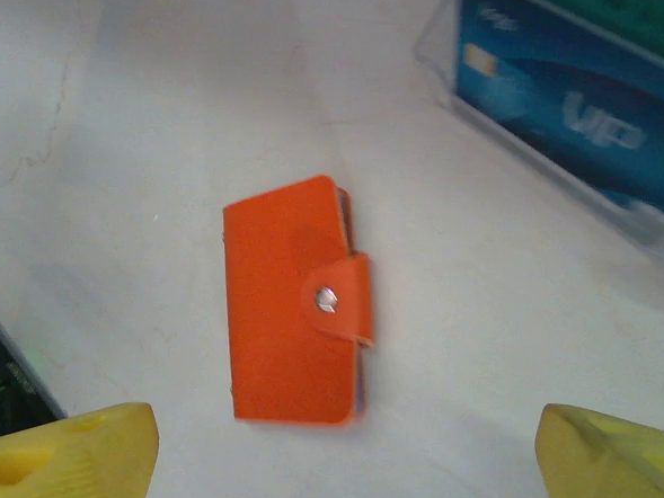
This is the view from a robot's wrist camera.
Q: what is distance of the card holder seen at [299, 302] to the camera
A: ~18.7cm
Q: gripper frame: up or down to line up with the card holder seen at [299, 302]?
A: down
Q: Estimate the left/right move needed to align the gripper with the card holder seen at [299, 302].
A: left by 2.0cm
